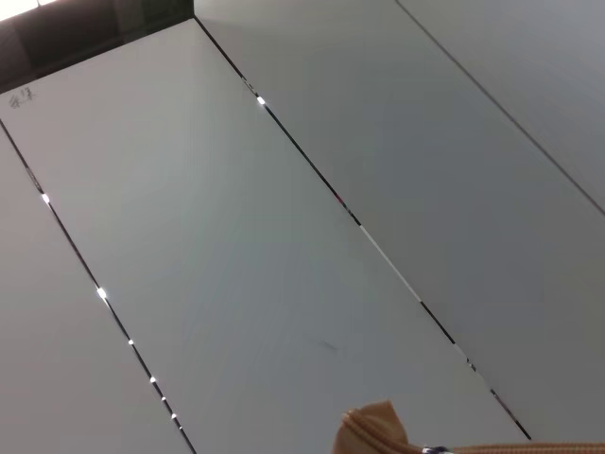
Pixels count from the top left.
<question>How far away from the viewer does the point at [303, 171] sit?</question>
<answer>0.935 m</answer>
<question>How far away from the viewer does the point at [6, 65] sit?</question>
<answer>2.689 m</answer>
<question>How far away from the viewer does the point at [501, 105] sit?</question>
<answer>0.608 m</answer>
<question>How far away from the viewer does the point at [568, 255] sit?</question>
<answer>0.631 m</answer>
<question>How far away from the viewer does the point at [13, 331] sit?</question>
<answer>0.789 m</answer>
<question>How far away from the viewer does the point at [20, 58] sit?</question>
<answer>2.709 m</answer>
